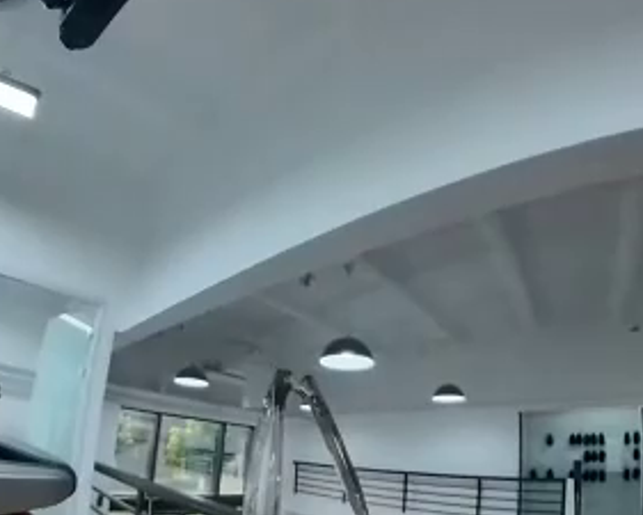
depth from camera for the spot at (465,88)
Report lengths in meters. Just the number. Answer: 1.40
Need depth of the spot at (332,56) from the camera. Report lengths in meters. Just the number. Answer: 2.22
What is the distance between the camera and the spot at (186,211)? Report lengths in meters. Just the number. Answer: 2.67
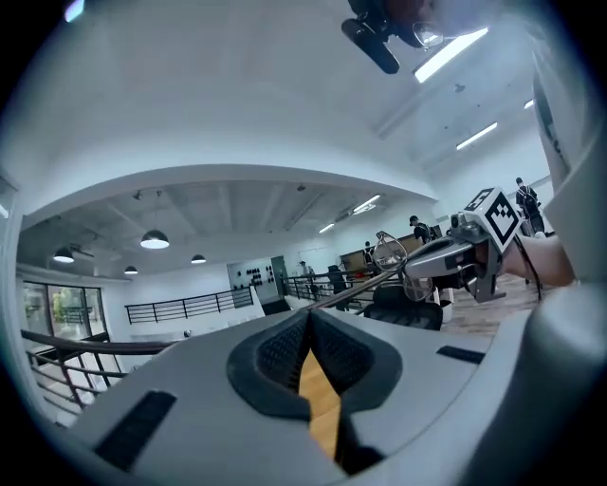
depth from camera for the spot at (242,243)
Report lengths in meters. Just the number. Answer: 6.22
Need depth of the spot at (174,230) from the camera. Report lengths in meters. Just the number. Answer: 4.02
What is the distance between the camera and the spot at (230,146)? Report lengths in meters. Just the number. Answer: 1.02
